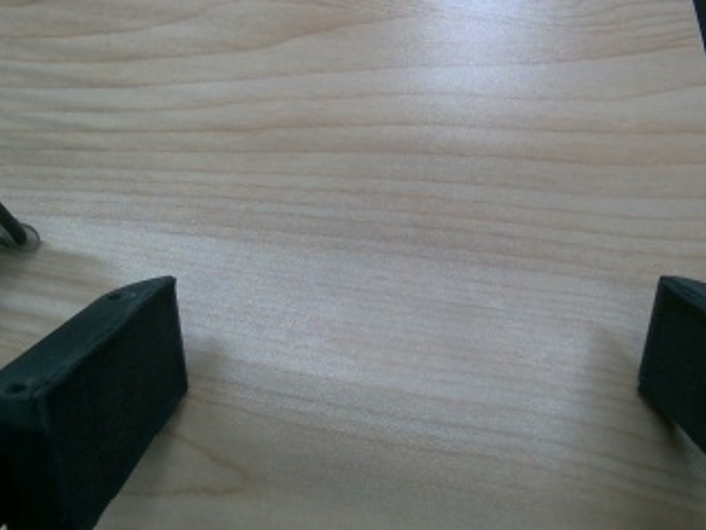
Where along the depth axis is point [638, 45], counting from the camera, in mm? 134 mm
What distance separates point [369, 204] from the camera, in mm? 113 mm
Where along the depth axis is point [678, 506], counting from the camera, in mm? 82 mm
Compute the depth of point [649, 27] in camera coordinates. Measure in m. 0.137 m
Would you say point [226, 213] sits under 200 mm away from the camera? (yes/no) yes
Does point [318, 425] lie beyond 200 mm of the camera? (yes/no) no
